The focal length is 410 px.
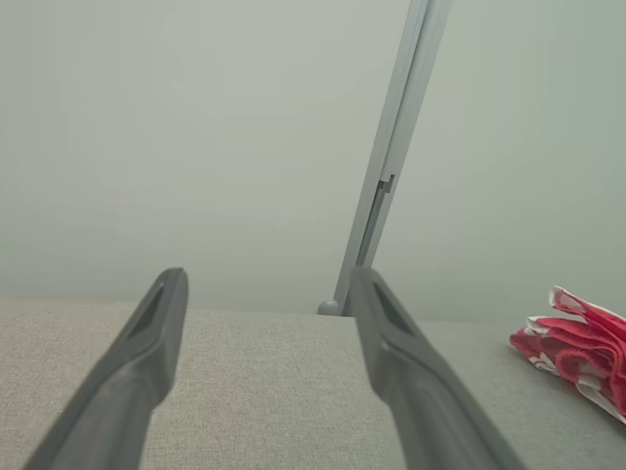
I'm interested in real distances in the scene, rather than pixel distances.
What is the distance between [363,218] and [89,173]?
0.470 metres

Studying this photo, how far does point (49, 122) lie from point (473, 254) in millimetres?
802

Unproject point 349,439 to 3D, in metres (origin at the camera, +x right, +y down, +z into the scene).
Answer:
(0.026, 0.153, 0.316)

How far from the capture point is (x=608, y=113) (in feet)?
2.725

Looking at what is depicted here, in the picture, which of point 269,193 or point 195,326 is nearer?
point 195,326

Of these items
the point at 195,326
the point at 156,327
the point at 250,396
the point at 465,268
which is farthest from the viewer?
the point at 465,268

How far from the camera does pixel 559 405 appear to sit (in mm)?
421

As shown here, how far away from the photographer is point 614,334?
0.419m

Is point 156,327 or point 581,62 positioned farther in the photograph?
point 581,62

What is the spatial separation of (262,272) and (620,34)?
30.87 inches

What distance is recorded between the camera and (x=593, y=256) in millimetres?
971

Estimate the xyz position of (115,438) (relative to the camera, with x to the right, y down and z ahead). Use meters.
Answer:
(-0.031, 0.032, 0.063)

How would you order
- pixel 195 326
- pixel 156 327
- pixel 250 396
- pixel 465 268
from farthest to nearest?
pixel 465 268 → pixel 195 326 → pixel 250 396 → pixel 156 327

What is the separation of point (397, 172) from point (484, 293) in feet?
1.195

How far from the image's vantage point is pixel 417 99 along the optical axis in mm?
718

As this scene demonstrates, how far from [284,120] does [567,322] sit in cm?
46.3

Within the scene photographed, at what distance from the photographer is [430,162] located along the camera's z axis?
77.2 cm

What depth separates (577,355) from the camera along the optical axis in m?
0.429

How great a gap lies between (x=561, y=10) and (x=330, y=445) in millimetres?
797

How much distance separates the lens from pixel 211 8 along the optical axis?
1.839 feet

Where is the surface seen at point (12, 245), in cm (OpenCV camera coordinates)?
(-47.2, 1.7, 60.4)

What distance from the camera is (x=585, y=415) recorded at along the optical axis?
0.415m

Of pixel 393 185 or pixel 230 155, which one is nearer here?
pixel 230 155
